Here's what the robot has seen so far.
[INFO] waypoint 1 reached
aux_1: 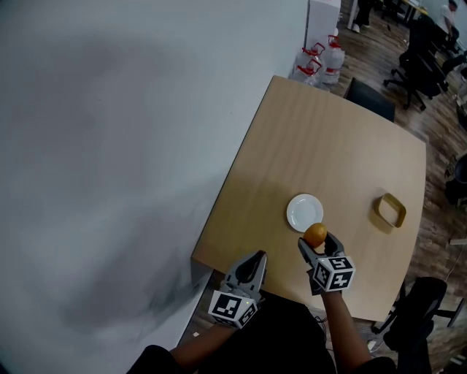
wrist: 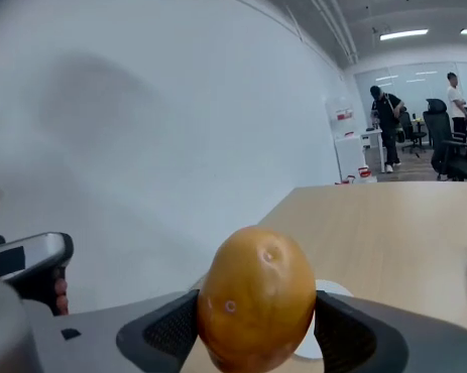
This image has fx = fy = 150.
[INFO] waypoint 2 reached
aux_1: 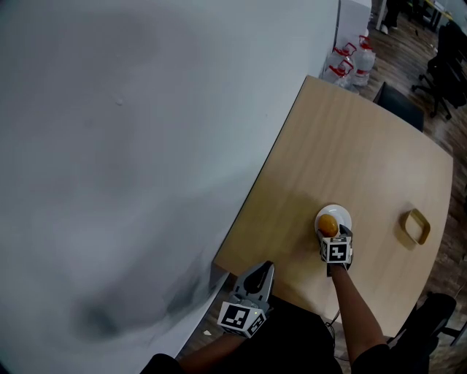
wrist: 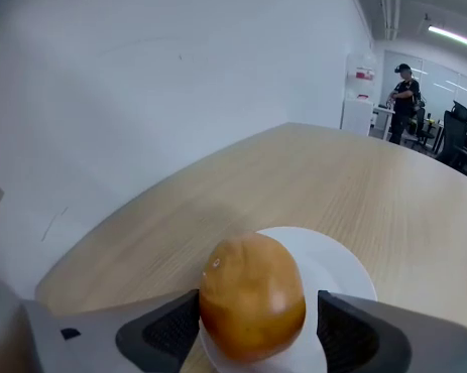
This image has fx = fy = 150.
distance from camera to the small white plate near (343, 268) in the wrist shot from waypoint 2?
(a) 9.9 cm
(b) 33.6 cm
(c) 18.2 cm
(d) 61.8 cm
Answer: (a) 9.9 cm
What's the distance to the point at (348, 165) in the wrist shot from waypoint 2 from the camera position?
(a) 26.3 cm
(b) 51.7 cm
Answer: (a) 26.3 cm
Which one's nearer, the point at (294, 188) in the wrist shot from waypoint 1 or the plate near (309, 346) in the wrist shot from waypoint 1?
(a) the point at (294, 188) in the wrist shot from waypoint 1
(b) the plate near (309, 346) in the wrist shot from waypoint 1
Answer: (b) the plate near (309, 346) in the wrist shot from waypoint 1
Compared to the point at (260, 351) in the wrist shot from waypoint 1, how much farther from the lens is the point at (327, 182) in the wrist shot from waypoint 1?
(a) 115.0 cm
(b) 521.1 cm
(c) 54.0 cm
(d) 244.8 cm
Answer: (a) 115.0 cm
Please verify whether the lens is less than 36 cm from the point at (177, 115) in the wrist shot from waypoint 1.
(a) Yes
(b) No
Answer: (b) No
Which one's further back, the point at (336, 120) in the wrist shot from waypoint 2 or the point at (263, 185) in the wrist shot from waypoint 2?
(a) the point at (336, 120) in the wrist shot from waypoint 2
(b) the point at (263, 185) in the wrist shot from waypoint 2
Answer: (a) the point at (336, 120) in the wrist shot from waypoint 2
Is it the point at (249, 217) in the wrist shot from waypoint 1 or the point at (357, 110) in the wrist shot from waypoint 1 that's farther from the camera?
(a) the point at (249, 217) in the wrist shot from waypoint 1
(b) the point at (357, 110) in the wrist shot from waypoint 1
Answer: (b) the point at (357, 110) in the wrist shot from waypoint 1
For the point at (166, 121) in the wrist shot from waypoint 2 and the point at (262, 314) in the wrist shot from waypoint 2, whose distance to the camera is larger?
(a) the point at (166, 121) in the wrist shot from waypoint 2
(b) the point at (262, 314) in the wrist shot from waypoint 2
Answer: (a) the point at (166, 121) in the wrist shot from waypoint 2
